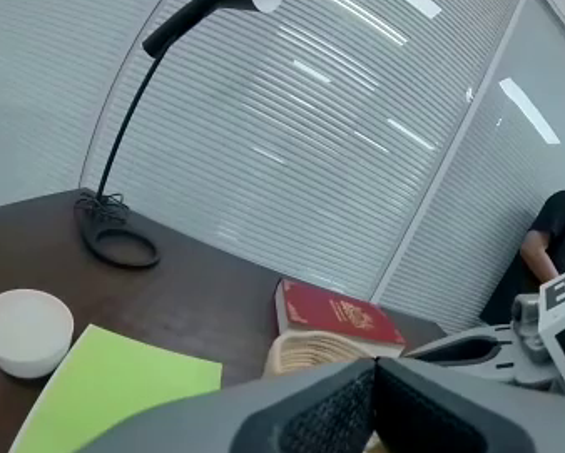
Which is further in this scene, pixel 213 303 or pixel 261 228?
pixel 261 228

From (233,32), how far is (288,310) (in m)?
0.743

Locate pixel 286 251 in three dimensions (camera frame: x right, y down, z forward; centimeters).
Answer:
(1.1, 7.7, 79.4)

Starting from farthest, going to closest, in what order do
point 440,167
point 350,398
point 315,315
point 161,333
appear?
point 440,167
point 315,315
point 161,333
point 350,398

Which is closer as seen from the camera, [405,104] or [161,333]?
[161,333]

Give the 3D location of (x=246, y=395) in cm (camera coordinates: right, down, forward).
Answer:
(-1.6, 5.7, 8.1)

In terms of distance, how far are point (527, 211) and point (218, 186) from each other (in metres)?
1.243

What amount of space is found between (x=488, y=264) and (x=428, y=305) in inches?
13.24

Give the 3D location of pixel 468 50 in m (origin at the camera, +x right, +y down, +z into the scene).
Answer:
(0.609, -0.666, 0.638)

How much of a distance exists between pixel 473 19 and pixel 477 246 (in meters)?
0.920

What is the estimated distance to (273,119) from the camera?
2.331ft

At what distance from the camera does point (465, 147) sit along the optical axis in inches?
28.40

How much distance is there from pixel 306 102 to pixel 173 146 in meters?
0.393

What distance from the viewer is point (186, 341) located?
1.142 feet

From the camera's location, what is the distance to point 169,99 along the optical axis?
2.285 feet

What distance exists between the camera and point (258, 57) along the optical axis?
0.672 m

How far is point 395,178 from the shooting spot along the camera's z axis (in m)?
0.746

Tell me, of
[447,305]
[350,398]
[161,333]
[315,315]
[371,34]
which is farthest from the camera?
[447,305]

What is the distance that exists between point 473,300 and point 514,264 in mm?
247

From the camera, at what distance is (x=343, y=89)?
689 millimetres

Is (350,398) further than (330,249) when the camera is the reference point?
No

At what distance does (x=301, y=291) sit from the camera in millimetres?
529

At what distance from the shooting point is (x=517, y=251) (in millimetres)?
802
